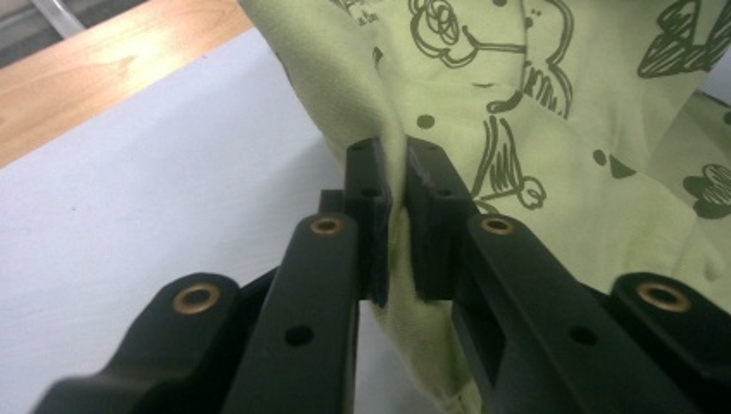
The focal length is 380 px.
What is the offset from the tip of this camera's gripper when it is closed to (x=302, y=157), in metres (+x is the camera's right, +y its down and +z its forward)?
(-0.038, -0.022, 0.091)

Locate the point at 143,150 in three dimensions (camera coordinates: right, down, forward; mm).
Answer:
(-117, -30, 196)

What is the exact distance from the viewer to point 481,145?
11.3cm

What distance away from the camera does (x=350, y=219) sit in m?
0.08

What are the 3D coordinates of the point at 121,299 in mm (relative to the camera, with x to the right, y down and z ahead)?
(-106, 40, 161)

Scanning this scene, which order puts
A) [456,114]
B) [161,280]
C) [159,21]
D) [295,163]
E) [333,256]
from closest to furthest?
1. [333,256]
2. [456,114]
3. [161,280]
4. [295,163]
5. [159,21]

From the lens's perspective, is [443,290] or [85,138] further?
[85,138]

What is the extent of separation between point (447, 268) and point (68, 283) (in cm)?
16.9

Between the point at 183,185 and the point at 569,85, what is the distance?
0.18m

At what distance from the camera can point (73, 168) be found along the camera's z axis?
0.622ft

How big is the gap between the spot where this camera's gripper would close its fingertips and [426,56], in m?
0.07

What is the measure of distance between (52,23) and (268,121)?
1.35m

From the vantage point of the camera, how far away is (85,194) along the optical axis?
0.18 m

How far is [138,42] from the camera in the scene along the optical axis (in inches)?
10.26

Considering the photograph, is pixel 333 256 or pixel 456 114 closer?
pixel 333 256

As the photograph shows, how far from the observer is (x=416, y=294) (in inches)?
3.64

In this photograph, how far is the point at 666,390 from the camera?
0.145 feet

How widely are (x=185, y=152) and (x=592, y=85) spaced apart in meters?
0.20

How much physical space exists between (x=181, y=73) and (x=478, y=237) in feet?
0.71

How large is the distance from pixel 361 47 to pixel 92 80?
8.84 inches

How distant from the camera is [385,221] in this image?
0.09m

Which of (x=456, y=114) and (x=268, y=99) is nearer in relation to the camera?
(x=456, y=114)

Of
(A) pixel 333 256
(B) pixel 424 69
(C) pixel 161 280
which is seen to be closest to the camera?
(A) pixel 333 256

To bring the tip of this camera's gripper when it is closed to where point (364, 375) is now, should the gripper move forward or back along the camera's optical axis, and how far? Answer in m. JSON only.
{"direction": "forward", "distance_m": 0.045}

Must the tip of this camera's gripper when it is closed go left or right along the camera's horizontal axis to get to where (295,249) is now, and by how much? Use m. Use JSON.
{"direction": "left", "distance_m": 0.018}

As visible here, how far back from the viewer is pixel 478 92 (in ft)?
0.41

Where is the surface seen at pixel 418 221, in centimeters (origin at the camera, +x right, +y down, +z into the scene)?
(1.3, 0.3, 9.1)
